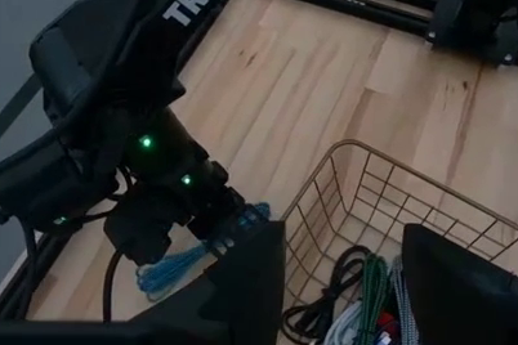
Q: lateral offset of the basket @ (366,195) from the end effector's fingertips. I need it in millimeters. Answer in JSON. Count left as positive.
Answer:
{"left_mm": -53}
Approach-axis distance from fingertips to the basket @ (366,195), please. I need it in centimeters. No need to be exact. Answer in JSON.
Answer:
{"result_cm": 37}
